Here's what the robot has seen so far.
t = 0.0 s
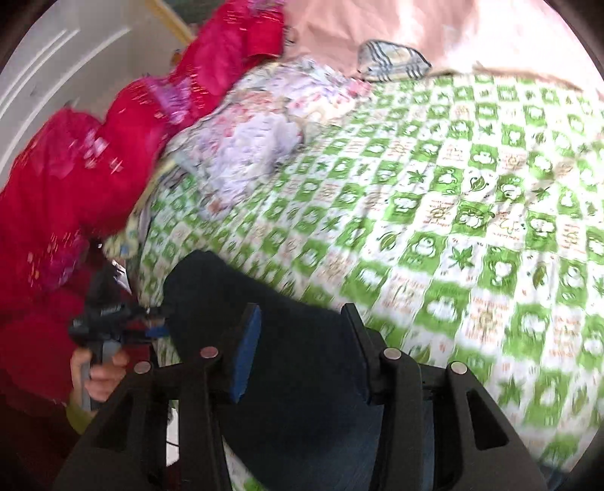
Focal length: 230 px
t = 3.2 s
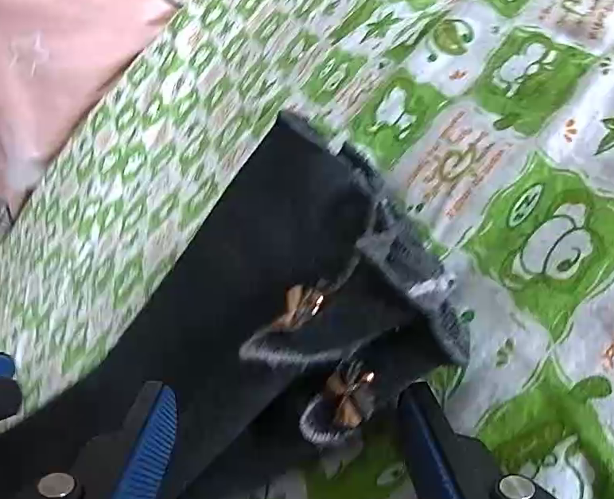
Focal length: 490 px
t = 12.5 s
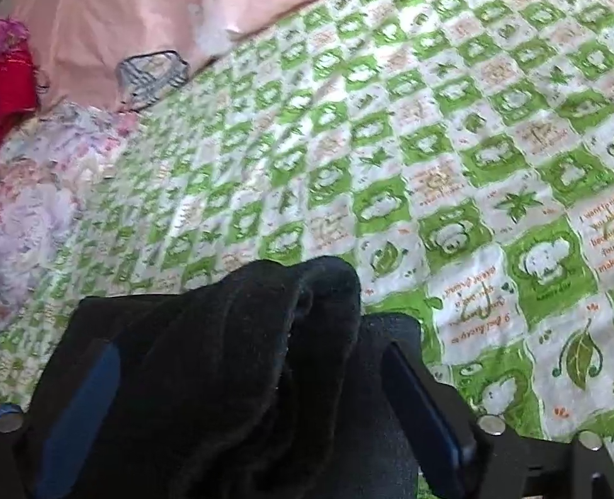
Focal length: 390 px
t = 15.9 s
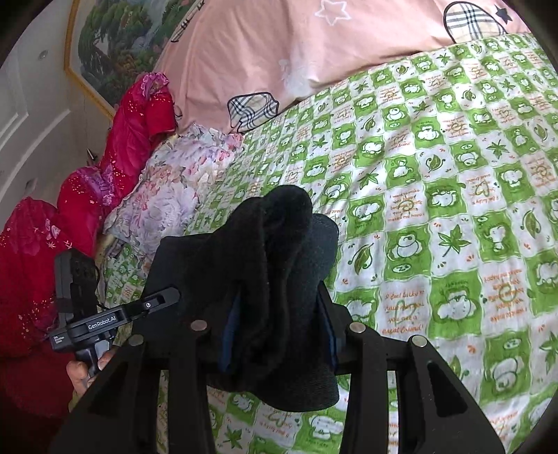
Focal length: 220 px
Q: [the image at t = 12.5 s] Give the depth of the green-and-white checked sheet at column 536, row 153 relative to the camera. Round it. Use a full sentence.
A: The z-distance from the camera to the green-and-white checked sheet at column 536, row 153 is 20 cm.
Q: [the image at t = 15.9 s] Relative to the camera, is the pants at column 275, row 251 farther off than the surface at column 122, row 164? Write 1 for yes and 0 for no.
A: 0
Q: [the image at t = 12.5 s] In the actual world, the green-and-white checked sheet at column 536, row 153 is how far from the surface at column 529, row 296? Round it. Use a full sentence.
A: distance from the green-and-white checked sheet at column 536, row 153 to the surface at column 529, row 296 is roughly 10 cm
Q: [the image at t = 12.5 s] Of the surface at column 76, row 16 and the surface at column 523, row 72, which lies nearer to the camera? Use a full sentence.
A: Between the surface at column 76, row 16 and the surface at column 523, row 72, the one more in the foreground is the surface at column 523, row 72.
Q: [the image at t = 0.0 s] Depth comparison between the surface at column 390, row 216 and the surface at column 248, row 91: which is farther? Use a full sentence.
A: Of the surface at column 390, row 216 and the surface at column 248, row 91, the camera is farther from the surface at column 248, row 91.
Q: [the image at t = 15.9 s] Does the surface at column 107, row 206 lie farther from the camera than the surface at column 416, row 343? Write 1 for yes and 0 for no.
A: 1
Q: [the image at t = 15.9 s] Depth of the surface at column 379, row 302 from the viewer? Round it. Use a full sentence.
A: The distance from the camera to the surface at column 379, row 302 is 14 cm.
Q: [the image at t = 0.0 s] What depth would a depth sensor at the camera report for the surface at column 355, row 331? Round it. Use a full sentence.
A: The surface at column 355, row 331 is at a depth of 9 cm.
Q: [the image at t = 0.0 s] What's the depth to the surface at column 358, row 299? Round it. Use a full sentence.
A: Relative to the camera, the surface at column 358, row 299 sits at a depth of 21 cm.
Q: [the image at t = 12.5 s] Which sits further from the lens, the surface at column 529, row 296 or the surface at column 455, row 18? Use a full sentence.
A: Between the surface at column 455, row 18 and the surface at column 529, row 296, the one lying at greater depth is the surface at column 455, row 18.
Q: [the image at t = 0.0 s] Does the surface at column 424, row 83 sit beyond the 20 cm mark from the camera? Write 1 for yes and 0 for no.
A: 1
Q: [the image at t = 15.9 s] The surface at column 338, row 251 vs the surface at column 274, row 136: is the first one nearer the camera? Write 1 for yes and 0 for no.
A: 1
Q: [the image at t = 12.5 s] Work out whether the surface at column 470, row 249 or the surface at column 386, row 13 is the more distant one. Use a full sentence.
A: Seen from the camera, of the surface at column 470, row 249 and the surface at column 386, row 13 the further one is the surface at column 386, row 13.
